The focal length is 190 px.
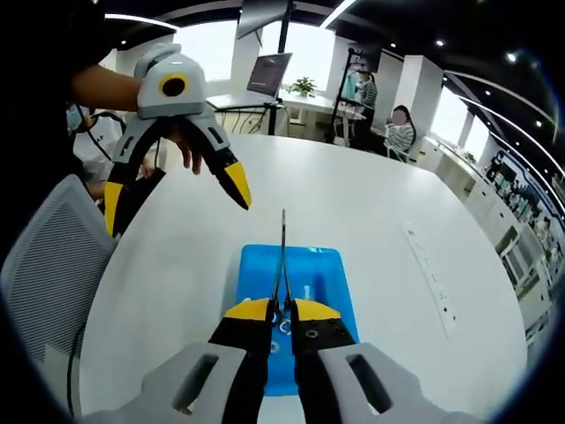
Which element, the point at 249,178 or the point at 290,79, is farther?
the point at 290,79

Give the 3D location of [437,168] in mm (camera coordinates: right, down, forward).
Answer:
(2376, -736, 2088)

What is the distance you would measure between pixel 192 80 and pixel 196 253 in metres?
0.231

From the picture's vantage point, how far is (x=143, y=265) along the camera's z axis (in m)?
0.218

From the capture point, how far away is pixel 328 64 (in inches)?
115.99

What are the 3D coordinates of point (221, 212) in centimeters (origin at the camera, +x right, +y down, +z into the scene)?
(-11.5, -0.6, 33.0)

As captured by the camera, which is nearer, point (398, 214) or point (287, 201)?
point (287, 201)

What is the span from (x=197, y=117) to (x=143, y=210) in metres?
0.246

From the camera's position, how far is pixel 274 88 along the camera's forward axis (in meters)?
0.668

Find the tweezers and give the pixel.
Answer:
[282,256]

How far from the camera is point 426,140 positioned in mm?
2317

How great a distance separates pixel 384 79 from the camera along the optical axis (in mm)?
2790

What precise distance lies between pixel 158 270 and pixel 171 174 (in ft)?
0.924

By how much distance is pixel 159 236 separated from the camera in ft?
0.869

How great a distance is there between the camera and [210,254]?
0.260m

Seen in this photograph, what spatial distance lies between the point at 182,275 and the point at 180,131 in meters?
0.190

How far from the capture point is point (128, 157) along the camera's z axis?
127mm

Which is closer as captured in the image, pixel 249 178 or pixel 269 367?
pixel 269 367
